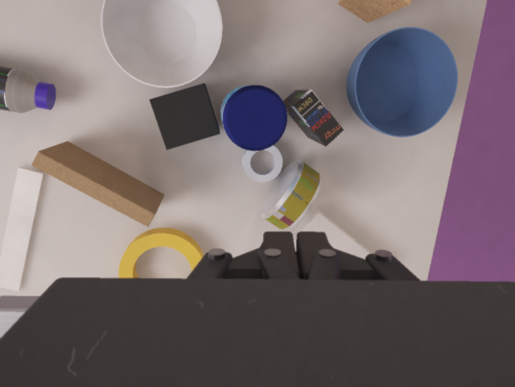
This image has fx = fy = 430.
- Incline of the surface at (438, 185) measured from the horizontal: 0 degrees
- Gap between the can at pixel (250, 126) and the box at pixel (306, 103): 0.011 meters
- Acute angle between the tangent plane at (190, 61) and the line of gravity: 37 degrees
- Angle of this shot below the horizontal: 75 degrees
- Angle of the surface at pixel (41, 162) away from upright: 90 degrees
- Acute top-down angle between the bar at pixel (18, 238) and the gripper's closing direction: 73 degrees
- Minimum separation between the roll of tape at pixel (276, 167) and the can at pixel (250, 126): 0.006 meters
